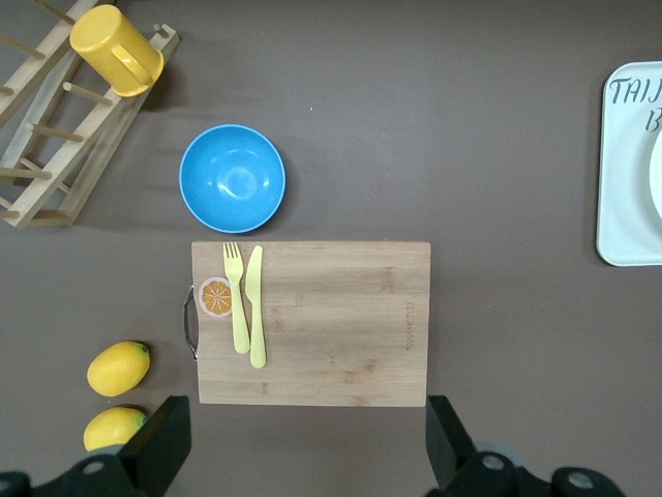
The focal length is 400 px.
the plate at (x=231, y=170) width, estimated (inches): 5
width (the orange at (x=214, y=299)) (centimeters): 4
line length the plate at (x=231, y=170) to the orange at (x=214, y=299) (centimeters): 18
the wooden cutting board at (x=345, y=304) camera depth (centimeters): 55
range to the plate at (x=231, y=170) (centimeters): 53
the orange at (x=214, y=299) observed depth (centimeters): 55
